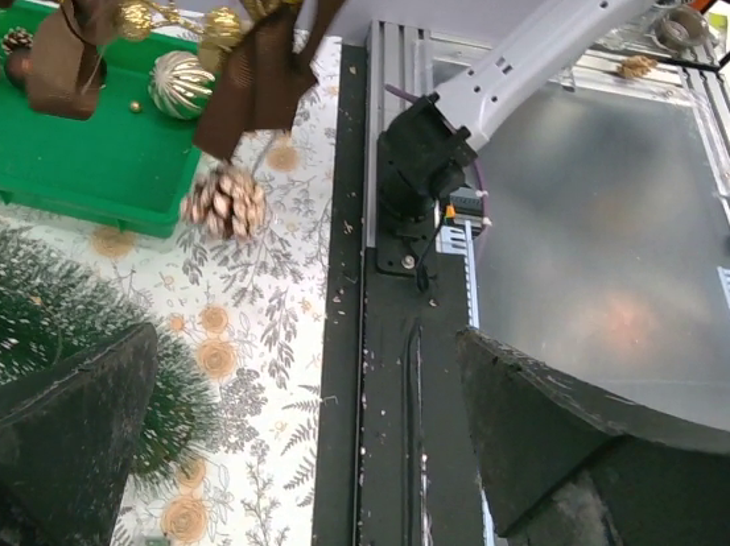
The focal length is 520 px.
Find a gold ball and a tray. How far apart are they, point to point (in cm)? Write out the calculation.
Gold ball: at (132, 21), depth ≈ 18.6 cm
Tray: at (118, 168), depth ≈ 58.7 cm
Offset in the image plane ≈ 15.7 cm
Depth offset = 58.7 − 18.6 = 40.1 cm
Distance = √(offset in the image plane² + depth offset²) = √(15.7² + 40.1²) = 43.1 cm
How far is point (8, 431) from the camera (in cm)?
7.9
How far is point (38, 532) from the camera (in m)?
0.09
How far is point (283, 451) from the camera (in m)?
0.48
